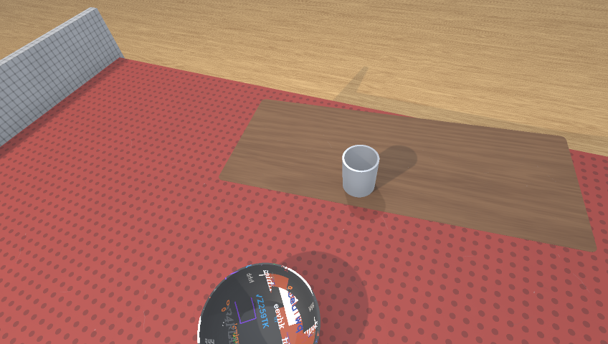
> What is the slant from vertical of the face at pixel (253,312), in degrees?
90
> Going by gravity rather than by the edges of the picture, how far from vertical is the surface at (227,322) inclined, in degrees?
43
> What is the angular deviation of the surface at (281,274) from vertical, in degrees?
21
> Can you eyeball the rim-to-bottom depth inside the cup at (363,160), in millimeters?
58
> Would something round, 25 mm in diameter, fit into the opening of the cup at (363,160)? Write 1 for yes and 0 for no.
1
